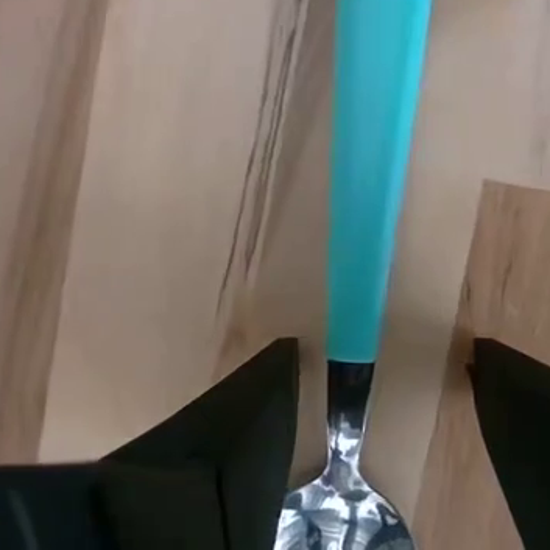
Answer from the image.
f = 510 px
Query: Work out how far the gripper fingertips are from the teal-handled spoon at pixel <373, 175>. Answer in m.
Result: 0.039
